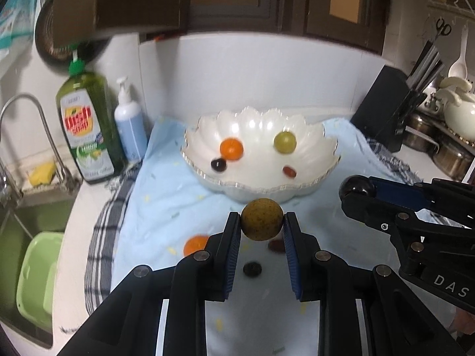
**Question:** If a vertical line is drawn on the image halfway between the black knife block near (x=378, y=112) and the orange fruit near (x=231, y=149), is the black knife block near (x=378, y=112) to its left or right?
**Answer:** Right

**Question:** When rendering a z-buffer whose values increase with distance from the camera, which has the smaller value, the speckled yellow-brown round fruit near (x=263, y=215) or the orange fruit near (x=231, y=149)?
**Answer:** The speckled yellow-brown round fruit

**Question:** On a crowded shelf, which would be easier to squeeze into a gap, the speckled yellow-brown round fruit near (x=263, y=215) or the orange fruit near (x=231, y=149)?
**Answer:** The speckled yellow-brown round fruit

**Question:** To help someone find the orange fruit near (x=231, y=149), should I tell them to look left of the black knife block near (x=378, y=112) in the image?
**Answer:** Yes

